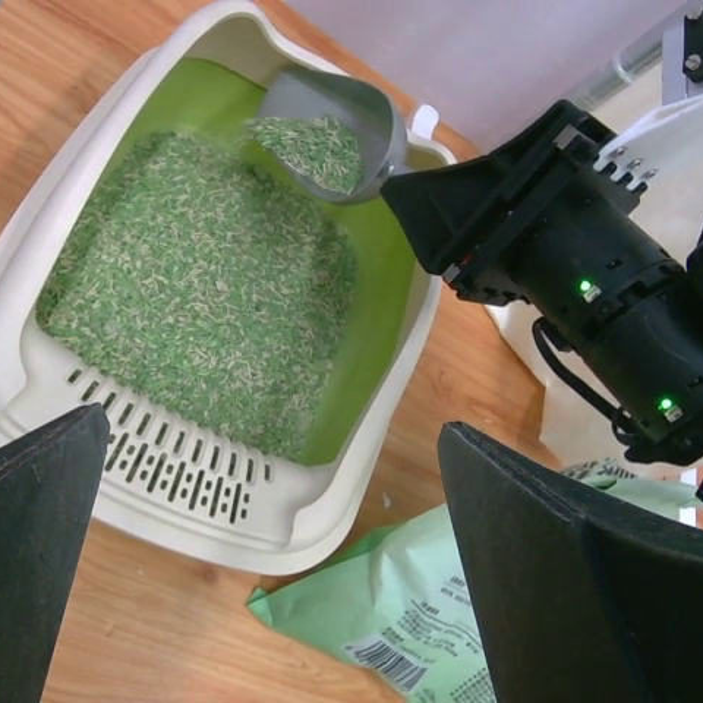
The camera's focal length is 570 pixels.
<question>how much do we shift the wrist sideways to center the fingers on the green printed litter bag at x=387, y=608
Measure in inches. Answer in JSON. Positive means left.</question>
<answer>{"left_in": -2.9}</answer>
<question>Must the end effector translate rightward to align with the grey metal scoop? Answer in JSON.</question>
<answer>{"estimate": true}</answer>
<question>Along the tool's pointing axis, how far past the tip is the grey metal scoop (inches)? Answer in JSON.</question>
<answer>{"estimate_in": 13.1}</answer>
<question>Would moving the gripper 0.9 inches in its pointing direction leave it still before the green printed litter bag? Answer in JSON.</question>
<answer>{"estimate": true}</answer>
